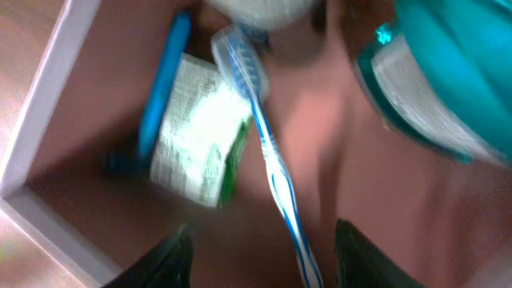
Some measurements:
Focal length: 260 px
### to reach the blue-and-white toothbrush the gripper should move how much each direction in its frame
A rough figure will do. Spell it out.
one centimetre to the left, then six centimetres up, then seven centimetres forward

